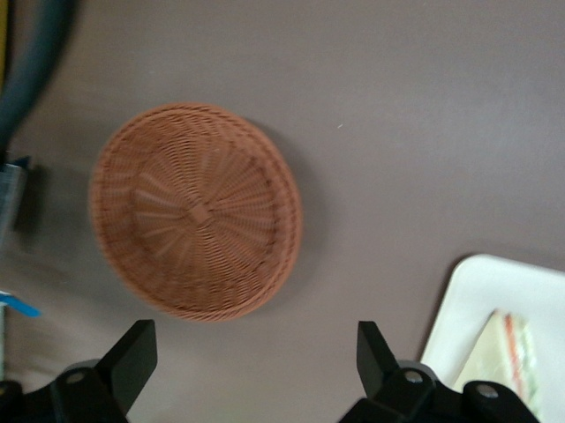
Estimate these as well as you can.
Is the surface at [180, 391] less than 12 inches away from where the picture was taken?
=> Nope
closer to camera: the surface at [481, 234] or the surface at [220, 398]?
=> The surface at [481, 234]
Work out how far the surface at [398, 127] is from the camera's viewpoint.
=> 16.8 inches
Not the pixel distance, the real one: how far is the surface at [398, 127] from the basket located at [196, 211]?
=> 11.5 inches
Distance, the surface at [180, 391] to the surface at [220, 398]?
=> 2.8 inches
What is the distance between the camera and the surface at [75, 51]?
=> 18.8 inches
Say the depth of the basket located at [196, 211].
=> 19.0 inches
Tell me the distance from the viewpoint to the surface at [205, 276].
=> 19.9 inches
